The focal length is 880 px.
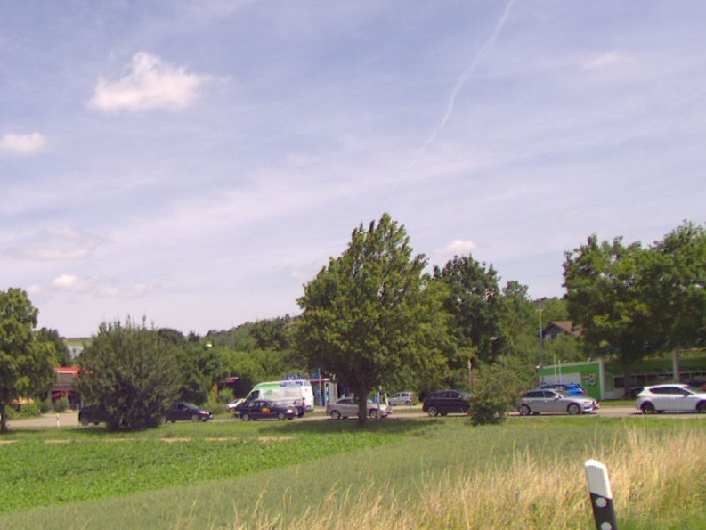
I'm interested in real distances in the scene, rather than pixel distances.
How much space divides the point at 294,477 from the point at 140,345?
30.4 m

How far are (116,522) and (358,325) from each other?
3433 cm

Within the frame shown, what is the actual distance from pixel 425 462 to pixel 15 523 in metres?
12.8

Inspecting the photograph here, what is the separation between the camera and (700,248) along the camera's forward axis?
6835cm

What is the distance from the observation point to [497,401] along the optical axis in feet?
149

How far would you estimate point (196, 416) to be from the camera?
62218mm

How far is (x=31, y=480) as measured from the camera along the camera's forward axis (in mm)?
27769

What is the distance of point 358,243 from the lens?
4955 cm

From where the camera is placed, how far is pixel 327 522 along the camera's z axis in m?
15.4

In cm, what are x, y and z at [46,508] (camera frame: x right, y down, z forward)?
(-675, 518, 1848)

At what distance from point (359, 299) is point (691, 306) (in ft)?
111

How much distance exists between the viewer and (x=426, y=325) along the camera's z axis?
46.2 meters

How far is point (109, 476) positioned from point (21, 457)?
384 inches

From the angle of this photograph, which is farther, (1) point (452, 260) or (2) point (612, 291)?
(1) point (452, 260)

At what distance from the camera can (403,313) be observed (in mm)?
46805

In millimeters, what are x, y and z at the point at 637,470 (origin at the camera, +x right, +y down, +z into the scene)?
(3169, 2275, 10769)

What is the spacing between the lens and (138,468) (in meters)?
29.3

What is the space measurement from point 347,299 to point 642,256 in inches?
1175

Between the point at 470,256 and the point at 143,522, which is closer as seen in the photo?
the point at 143,522

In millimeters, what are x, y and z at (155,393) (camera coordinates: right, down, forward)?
(-11759, 7312, 51762)

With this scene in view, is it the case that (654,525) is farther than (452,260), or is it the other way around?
(452,260)

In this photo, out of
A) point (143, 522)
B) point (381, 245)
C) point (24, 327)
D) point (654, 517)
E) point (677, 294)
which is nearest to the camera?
point (654, 517)

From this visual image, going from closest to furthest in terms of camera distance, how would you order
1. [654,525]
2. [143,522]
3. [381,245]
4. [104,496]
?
[654,525] → [143,522] → [104,496] → [381,245]
